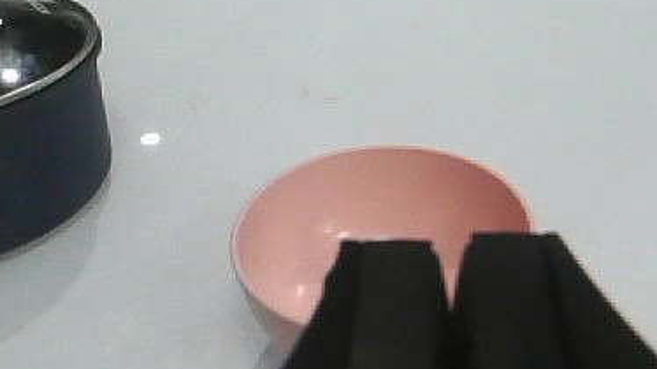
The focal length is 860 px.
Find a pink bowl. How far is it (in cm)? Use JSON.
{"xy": [362, 192], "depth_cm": 43.8}
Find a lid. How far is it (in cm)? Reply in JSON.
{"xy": [4, 43], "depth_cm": 46.8}
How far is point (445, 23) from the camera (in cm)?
73.4
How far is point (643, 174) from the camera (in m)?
0.53
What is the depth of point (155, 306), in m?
0.42
